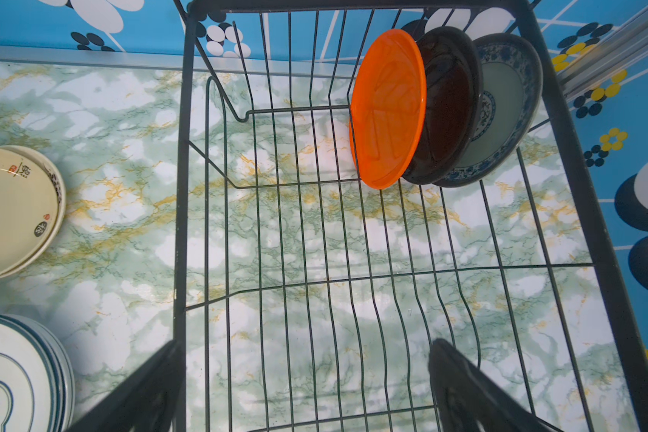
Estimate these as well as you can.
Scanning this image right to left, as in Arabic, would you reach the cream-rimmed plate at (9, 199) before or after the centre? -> After.
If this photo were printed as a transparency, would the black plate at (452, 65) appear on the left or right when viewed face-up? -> Right.
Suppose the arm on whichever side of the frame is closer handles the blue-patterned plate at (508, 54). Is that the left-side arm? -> No.
